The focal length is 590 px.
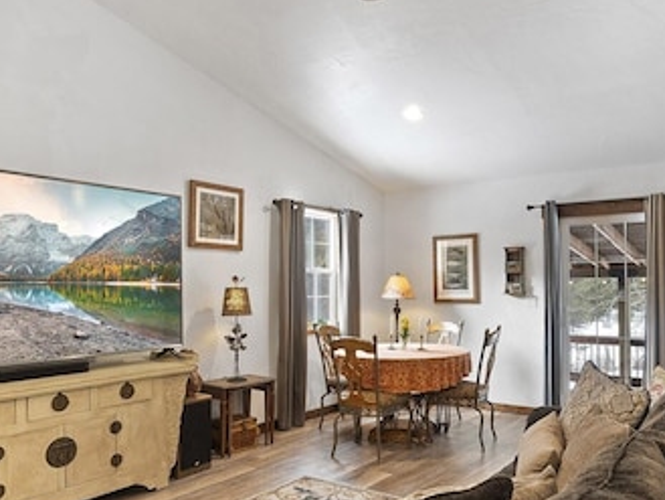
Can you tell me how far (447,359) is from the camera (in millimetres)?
4463

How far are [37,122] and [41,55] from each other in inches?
16.6

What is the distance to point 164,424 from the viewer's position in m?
3.88

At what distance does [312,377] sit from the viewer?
5719mm

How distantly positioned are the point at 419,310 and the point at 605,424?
4614 millimetres

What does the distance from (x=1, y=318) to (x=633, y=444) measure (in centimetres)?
325

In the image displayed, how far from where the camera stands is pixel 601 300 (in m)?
5.23

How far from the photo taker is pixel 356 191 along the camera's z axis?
632cm

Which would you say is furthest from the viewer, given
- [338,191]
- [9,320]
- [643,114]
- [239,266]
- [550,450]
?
[338,191]

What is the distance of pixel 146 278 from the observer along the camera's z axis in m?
4.07

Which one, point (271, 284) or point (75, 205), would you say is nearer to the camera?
point (75, 205)

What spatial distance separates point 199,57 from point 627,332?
431 centimetres

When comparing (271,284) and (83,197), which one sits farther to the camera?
(271,284)

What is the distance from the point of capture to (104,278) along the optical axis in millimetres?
3832

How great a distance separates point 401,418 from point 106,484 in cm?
275

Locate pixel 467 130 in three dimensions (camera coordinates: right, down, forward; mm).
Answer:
(1185, -1017, 4965)

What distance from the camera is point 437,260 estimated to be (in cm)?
626

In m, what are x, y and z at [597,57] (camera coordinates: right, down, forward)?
(1.75, -1.26, 3.71)

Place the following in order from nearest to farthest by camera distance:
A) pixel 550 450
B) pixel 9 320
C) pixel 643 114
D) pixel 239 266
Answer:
pixel 550 450
pixel 9 320
pixel 643 114
pixel 239 266

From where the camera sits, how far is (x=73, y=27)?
4139 millimetres

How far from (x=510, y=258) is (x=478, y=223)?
536 mm

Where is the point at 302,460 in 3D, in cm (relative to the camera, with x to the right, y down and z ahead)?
(-20, 156, 432)
